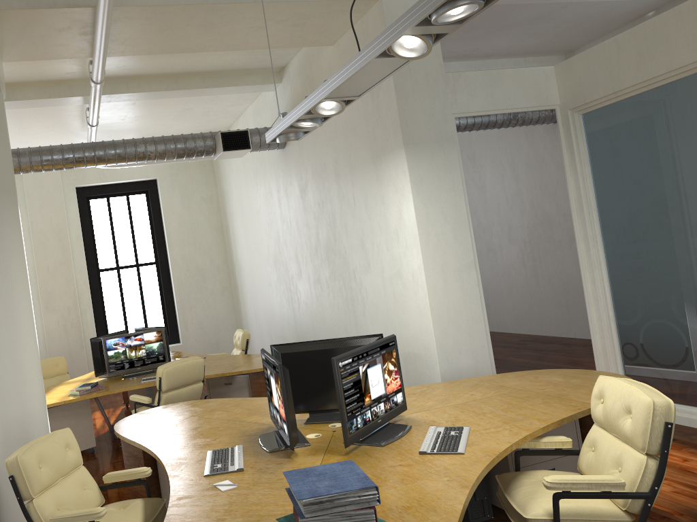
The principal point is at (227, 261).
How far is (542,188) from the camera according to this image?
10.1m

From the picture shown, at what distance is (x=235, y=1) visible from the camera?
5165 millimetres

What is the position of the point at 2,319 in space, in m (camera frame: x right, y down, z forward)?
(-1.80, 0.47, 4.82)

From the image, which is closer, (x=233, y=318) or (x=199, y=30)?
(x=199, y=30)

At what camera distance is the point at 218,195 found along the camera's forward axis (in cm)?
1217

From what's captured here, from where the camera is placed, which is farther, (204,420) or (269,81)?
(269,81)

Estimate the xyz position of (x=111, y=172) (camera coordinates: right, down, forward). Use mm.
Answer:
(-2259, -1720, 11691)

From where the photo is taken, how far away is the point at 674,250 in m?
5.10

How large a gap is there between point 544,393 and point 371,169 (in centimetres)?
282

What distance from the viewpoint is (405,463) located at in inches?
123

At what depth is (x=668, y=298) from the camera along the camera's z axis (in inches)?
205

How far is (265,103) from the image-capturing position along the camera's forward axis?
8821mm

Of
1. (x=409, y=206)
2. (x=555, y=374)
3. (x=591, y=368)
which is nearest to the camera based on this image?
(x=555, y=374)

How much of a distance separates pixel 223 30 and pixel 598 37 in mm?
6199

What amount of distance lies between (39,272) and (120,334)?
135 inches

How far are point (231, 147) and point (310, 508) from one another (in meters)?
6.06

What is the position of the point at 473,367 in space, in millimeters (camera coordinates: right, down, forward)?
(2245, 974, 5521)

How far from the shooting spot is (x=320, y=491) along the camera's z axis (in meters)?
2.31

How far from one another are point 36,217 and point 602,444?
32.2 ft

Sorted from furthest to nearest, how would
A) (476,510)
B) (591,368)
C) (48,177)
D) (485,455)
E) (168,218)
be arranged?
(168,218) > (48,177) > (591,368) > (476,510) > (485,455)

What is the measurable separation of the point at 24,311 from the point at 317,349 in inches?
95.2

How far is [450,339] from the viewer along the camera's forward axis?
5480mm

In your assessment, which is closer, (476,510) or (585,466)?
(585,466)
